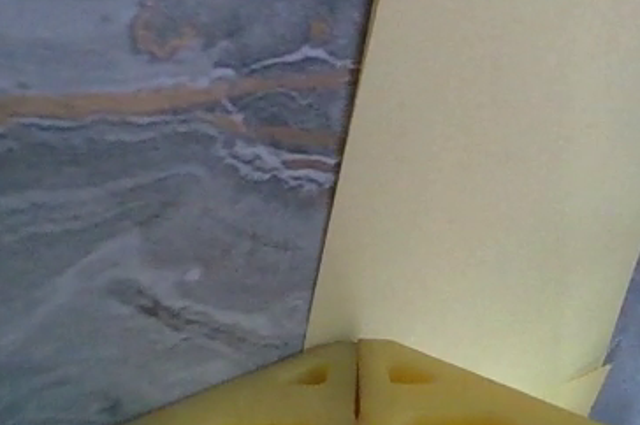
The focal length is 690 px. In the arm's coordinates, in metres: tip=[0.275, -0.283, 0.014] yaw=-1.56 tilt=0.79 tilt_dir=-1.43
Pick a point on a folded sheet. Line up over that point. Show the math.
Folded sheet: pixel (528, 100)
Spot straight below the gripper: (345, 373)
Gap right in the picture ≈ 0.039 m
Gap up in the picture ≈ 0.030 m
Picture right, in the arm's axes = (cos(yaw), sin(yaw)) = (cos(-1.56), sin(-1.56)) = (0.011, -1.000)
Picture up, in the arm's axes = (-sin(yaw), cos(yaw)) = (1.000, 0.011)
Move = gap right · picture right + gap up · picture up = 0.039 · (0.011, -1.000) + 0.030 · (1.000, 0.011) = (0.030, -0.039) m
Target = tip + move = (0.275, -0.283) + (0.030, -0.039) = (0.305, -0.322) m
Length of the move = √(0.030² + (-0.039)²) = 0.049 m
Lined up to begin with (within 0.02 m)? 0.049 ≥ 0.02, so no
